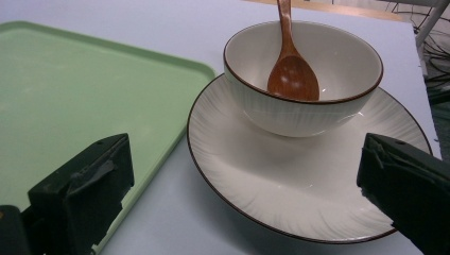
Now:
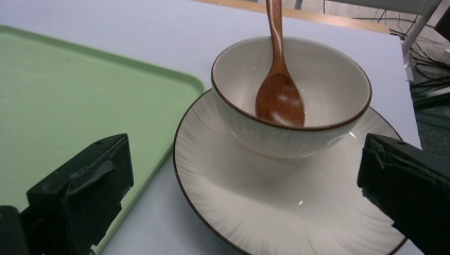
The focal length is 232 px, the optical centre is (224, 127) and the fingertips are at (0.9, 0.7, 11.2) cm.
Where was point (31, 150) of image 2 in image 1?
[51, 134]
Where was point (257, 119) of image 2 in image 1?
[269, 94]
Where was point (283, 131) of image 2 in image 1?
[295, 105]
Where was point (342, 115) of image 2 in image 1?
[353, 91]
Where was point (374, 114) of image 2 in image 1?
[385, 95]
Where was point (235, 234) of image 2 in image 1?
[248, 207]
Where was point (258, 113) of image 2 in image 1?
[270, 91]
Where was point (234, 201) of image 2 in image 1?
[246, 179]
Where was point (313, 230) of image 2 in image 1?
[325, 206]
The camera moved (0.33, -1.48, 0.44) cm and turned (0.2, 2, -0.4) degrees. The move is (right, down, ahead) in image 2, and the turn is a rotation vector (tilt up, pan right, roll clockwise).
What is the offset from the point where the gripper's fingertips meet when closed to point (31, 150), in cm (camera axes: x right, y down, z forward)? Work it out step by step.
Match in image 1: (51, 134)
Lens distortion: small
Corrected for the turn = (51, 134) rotated by (-0.2, -2, 0.4) degrees = (38, 134)
Disparity in y = 134 - 150 = -16 px
Pixels from centre = 134 - 127 = 7 px
Depth = (focal length × move down - pixels from centre × move ahead) / disparity = (232 × (-1.48) - 7 × 0.44) / (-16) = (-343.36 - 3.08) / (-16) = -346.44 / (-16) = 21.7 cm
Right of the camera ≈ -18.3 cm
Down from the camera ≈ 2.2 cm
From the fingertips = (right, down, depth) - fingertips = (-18.3, 2.2, 21.7) - (0.9, 0.7, 11.2) = (-19.2, 1.5, 10.5) cm
Between the fingers? no
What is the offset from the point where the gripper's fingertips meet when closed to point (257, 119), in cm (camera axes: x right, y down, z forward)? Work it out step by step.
Match in image 1: (269, 94)
Lens distortion: small
Corrected for the turn = (269, 94) rotated by (-0.2, -2, 0.4) degrees = (261, 95)
Disparity in y = 95 - 119 = -24 px
Pixels from centre = 95 - 127 = -32 px
Depth = (focal length × move down - pixels from centre × move ahead) / disparity = (232 × (-1.48) - (-32) × 0.44) / (-24) = (-343.36 - (-14.08)) / (-24) = -329.28 / (-24) = 13.7 cm
Right of the camera = (x - centre x) × depth / focal length = (257 - 224) × 13.7 / 232 = 1.9 cm
Down from the camera = (y - centre y) × depth / focal length = (119 - 127) × 13.7 / 232 = -0.5 cm
From the fingertips = (right, down, depth) - fingertips = (1.9, -0.5, 13.7) - (0.9, 0.7, 11.2) = (1.0, -1.2, 2.5) cm
Between the fingers? no
